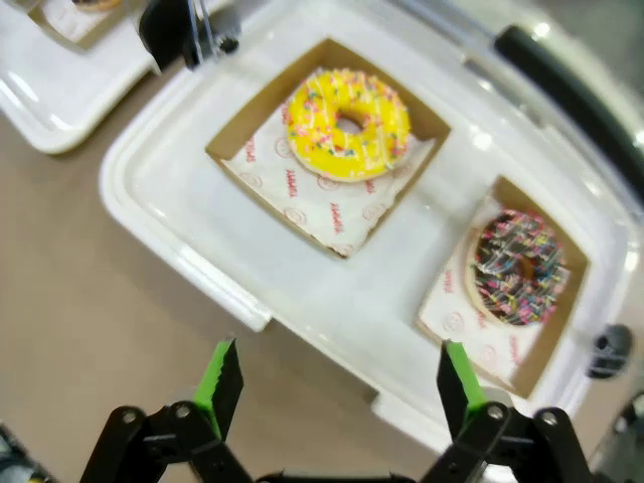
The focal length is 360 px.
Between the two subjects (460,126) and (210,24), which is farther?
(460,126)

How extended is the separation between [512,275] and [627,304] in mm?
223

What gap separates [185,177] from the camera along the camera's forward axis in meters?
0.264

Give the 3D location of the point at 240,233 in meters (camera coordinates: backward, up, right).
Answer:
(-0.266, 0.012, -0.061)

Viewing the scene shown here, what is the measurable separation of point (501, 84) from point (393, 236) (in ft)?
0.631

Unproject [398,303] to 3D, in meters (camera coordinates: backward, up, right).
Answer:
(-0.274, -0.040, 0.058)

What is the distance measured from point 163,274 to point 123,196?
67mm

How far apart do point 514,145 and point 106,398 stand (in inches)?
16.92

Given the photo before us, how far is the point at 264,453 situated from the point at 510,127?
0.366 metres

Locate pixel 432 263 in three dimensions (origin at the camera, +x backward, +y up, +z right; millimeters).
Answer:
(-282, -10, 86)

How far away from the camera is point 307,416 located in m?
0.264

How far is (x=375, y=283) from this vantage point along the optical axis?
0.274m

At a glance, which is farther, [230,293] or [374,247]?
[374,247]

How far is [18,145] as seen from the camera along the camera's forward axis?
0.847 feet

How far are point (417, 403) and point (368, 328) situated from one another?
0.073 metres

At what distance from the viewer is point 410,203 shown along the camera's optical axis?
0.934 ft

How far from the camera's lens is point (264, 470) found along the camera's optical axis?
25.5 cm

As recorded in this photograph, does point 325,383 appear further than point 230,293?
Yes

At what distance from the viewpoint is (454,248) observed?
0.934ft

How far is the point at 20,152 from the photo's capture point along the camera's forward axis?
258mm

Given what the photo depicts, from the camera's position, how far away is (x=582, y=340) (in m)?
0.282
